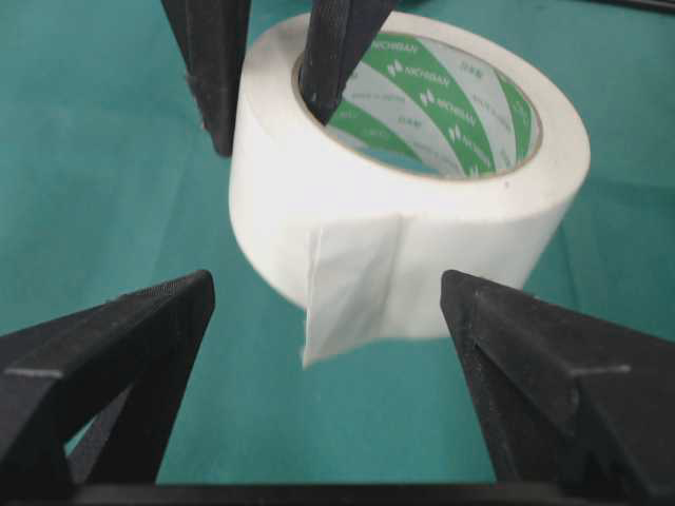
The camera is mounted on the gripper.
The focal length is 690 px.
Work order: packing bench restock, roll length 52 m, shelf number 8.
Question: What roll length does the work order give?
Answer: 52 m

Question: What's the depth to the tape at x=406, y=211 in m? Just the number.
Answer: 0.127

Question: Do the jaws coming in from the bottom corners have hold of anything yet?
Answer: No, they look open and empty, with a loose end hanging between them.

Question: Find the distance between the spot at pixel x=591, y=487 and the camera. Measure in m. Just the number.
Answer: 0.084

Question: What's the distance between the spot at pixel x=602, y=135 and the tape at x=406, y=211 in m? Just the number.
Answer: 0.491

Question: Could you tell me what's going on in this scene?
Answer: A roll of white tape with a green and white printed core is held up by dark fingers at the top, with its loose end hanging down. Two black gripper jaws reach in from the lower corners on either side of that end. Behind it all is a teal-green surface.

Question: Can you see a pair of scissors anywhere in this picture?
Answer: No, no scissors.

Question: For the spot at pixel x=238, y=400 and the spot at pixel x=228, y=54, whose distance to the camera is larger?
Answer: spot at pixel x=238, y=400

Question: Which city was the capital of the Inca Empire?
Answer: Cusco

